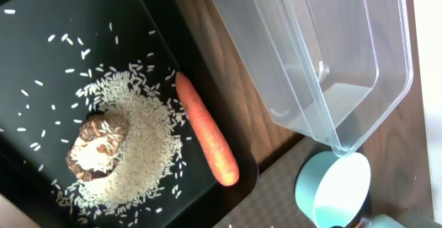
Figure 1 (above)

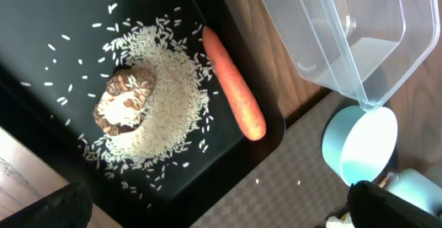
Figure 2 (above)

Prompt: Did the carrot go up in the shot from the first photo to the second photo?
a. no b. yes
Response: b.

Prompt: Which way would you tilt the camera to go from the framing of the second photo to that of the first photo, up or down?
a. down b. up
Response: b.

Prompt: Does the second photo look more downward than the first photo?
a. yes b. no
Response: a.

